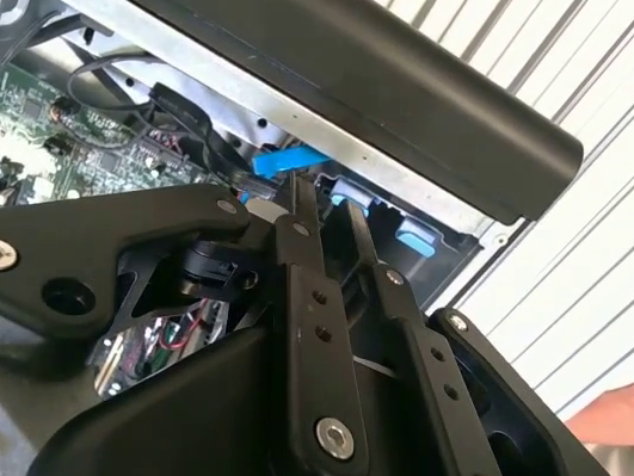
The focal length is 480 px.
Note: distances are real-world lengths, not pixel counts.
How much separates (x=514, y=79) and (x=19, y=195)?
357 mm

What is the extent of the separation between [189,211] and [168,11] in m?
0.08

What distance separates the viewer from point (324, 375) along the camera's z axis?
7.6 centimetres

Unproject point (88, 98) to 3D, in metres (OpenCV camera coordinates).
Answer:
(-0.156, -0.096, 0.316)

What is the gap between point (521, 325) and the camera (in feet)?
1.31

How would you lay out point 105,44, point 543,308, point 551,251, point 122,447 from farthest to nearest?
1. point 543,308
2. point 551,251
3. point 105,44
4. point 122,447

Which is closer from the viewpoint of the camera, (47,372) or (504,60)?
(47,372)

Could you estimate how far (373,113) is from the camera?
0.16m

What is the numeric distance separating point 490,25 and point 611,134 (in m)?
0.11

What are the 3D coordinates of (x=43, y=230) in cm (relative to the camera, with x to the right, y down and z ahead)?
(-4.5, -0.1, 7.6)

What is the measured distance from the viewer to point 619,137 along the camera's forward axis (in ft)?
1.05

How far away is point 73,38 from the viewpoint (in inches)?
8.45

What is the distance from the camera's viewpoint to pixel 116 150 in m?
0.32

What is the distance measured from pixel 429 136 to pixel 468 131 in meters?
0.01

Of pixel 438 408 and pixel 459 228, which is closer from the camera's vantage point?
pixel 438 408

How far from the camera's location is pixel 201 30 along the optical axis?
14.8 cm

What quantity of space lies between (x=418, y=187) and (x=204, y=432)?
127 mm

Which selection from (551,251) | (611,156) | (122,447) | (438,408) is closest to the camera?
(122,447)

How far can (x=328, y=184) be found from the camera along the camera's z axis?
0.19m

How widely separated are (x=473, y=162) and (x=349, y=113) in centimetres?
4.7

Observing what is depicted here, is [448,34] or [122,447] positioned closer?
[122,447]

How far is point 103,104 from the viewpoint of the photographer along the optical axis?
0.32 m

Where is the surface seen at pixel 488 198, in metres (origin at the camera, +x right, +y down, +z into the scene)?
(0.062, -0.014, 0.173)
